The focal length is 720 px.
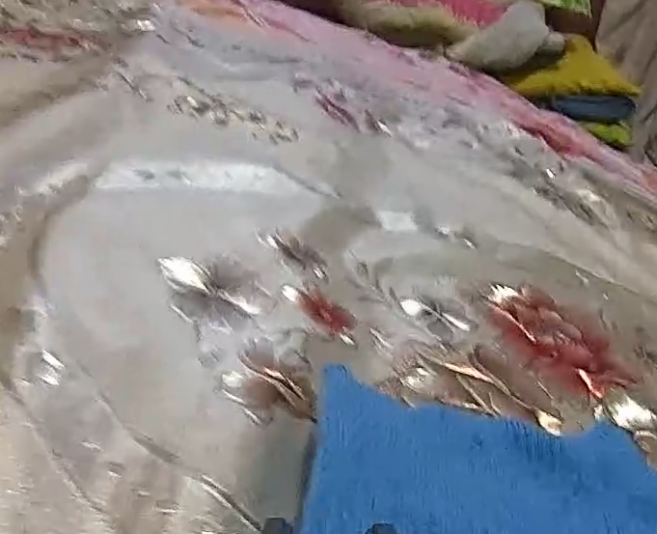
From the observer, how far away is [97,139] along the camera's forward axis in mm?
374

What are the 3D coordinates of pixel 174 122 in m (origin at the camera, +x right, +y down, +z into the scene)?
(-0.095, -0.092, 0.438)

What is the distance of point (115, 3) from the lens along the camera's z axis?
2.319ft

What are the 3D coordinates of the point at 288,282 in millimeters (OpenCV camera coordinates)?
(-18, 7, 330)

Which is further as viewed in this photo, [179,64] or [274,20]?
[274,20]

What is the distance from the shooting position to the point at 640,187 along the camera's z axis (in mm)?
902

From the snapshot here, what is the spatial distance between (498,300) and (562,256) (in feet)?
0.429

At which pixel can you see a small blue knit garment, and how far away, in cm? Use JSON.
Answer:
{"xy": [567, 522], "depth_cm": 23.7}

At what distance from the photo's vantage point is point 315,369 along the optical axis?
279 millimetres

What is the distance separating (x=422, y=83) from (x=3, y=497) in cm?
81.1

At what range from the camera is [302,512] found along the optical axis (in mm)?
198

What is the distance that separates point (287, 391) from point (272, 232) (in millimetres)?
126

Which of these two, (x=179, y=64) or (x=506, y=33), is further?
(x=506, y=33)

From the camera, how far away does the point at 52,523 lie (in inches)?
6.60

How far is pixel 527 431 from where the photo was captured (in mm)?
277

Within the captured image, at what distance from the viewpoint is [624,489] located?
0.894 ft

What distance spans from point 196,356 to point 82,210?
10.0 centimetres
